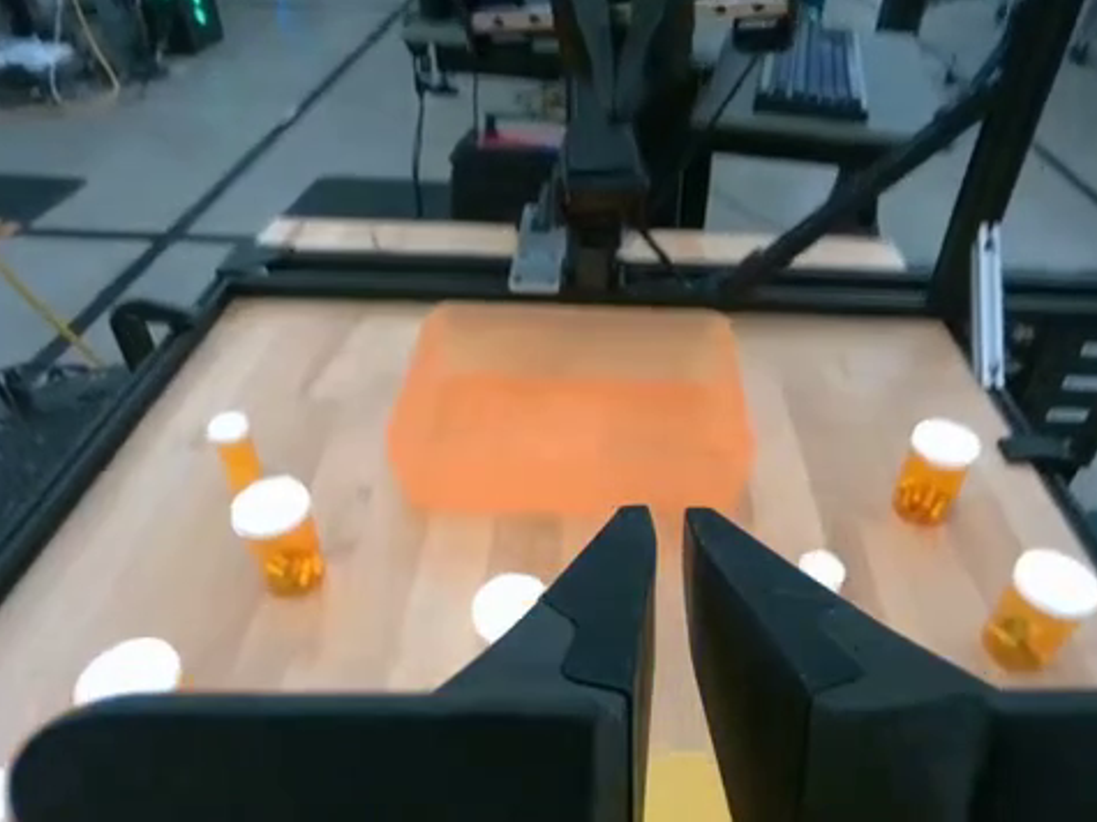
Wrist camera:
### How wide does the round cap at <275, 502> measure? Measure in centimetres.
4.6 centimetres

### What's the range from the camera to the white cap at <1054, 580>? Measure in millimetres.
422 millimetres

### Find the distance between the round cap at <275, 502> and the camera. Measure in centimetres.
44.9 centimetres

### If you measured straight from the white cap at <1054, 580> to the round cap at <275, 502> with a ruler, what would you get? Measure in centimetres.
45.6 centimetres

